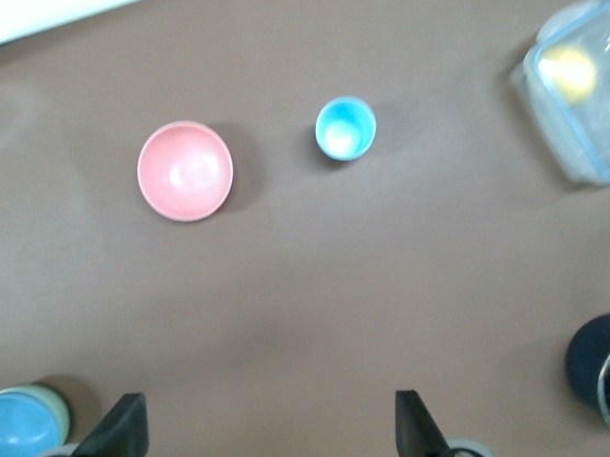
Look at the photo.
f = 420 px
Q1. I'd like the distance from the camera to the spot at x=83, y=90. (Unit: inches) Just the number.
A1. 25.2

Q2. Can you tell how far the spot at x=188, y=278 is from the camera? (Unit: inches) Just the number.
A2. 25.6

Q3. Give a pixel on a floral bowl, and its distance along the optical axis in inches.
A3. can't see any floral bowl

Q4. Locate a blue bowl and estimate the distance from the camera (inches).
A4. x=3, y=433, 24.9 in

